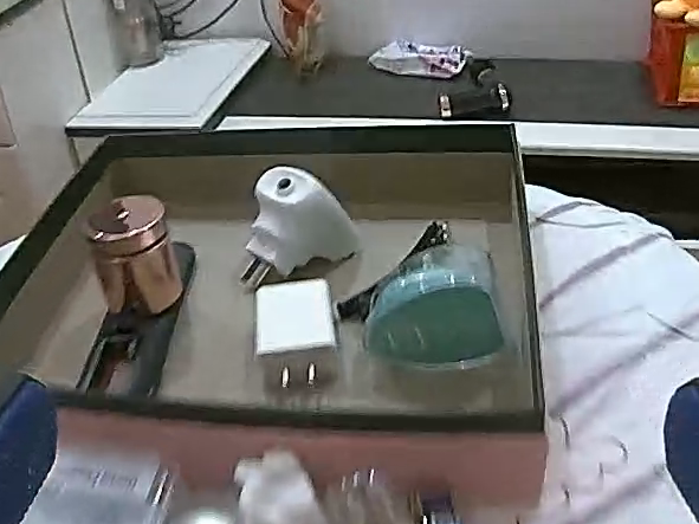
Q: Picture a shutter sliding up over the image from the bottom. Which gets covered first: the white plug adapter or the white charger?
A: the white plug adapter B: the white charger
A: B
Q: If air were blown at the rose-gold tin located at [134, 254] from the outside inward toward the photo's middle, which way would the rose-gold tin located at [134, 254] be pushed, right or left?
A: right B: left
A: A
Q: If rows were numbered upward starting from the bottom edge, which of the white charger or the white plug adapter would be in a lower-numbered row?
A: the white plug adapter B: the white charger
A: B
